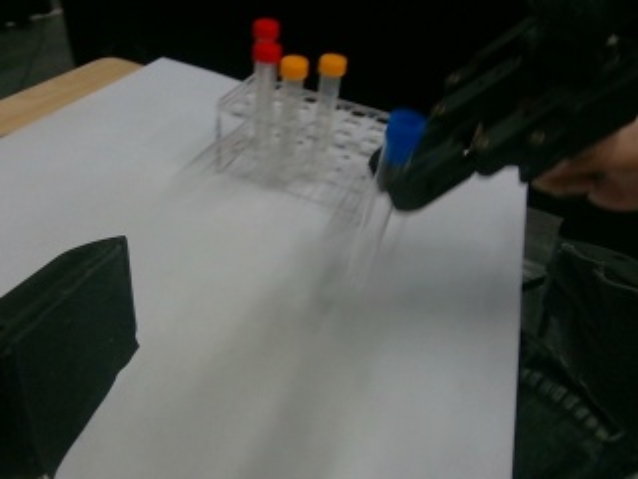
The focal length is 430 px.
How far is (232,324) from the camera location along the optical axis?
0.294 metres

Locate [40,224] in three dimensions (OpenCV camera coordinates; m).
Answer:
(-0.223, -0.012, 0.334)

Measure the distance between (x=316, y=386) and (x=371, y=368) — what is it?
40 mm

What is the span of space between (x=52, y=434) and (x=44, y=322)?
0.017 metres

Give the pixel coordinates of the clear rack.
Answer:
(292, 150)

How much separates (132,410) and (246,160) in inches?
10.43

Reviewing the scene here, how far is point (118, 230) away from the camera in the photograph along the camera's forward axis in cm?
34.2

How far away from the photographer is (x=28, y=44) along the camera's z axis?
195.2 cm

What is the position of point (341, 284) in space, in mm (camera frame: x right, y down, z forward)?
(17, 35, 338)

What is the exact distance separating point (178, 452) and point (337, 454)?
0.288 ft

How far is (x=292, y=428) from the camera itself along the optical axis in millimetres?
249

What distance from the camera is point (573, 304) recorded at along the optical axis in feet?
0.262

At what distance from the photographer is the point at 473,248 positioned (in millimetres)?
393

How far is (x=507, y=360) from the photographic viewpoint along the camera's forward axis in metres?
0.309

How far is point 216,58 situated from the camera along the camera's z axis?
1.167 meters

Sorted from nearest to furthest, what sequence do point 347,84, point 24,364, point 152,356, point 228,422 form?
point 24,364
point 228,422
point 152,356
point 347,84

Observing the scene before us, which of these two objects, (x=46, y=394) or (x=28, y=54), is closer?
(x=46, y=394)

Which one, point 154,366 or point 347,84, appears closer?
point 154,366
